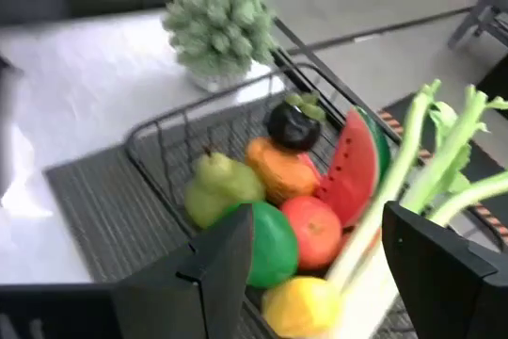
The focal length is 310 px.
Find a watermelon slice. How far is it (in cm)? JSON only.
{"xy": [350, 182], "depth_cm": 30.6}
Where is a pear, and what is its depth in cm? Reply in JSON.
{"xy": [225, 185], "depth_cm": 28.3}
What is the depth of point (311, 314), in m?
0.228
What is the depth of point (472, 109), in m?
0.300
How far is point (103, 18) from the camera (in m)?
0.488
